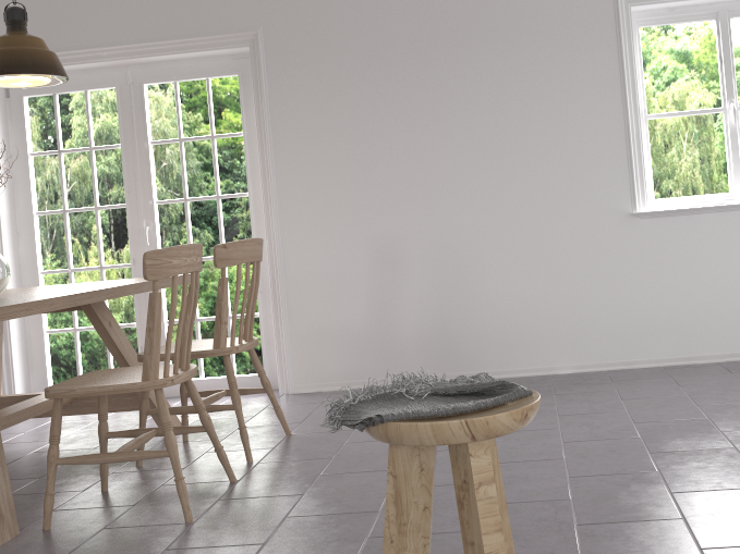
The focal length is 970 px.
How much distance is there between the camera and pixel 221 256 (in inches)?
158

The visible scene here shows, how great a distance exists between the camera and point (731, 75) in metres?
5.26

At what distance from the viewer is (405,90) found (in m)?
5.39

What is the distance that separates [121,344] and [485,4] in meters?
2.65

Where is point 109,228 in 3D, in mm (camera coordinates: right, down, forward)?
(-1560, -299, 5939)

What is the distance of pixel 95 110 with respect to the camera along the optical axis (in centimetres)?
591

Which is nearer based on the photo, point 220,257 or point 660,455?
point 660,455

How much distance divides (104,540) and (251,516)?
0.45 m

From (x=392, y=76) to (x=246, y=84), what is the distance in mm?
919

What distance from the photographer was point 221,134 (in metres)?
5.78

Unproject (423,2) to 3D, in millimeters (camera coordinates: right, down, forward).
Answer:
(298, -1542, 5344)

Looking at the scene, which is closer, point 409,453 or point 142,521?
point 409,453

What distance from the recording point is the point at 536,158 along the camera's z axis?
5.30 m

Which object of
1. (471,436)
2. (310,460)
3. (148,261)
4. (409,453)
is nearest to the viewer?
(471,436)

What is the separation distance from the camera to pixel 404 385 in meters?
2.40

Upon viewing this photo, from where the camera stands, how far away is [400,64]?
5386 mm

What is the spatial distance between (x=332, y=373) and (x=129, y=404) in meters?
1.26

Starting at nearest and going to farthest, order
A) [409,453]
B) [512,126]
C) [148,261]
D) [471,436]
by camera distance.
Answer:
[471,436] < [409,453] < [148,261] < [512,126]

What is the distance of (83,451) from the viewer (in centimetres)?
457

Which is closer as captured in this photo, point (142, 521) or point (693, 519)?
point (693, 519)

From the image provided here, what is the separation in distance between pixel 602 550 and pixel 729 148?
11.2 ft

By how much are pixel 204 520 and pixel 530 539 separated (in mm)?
1117

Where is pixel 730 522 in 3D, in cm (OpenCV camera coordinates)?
(100, 68, 265)
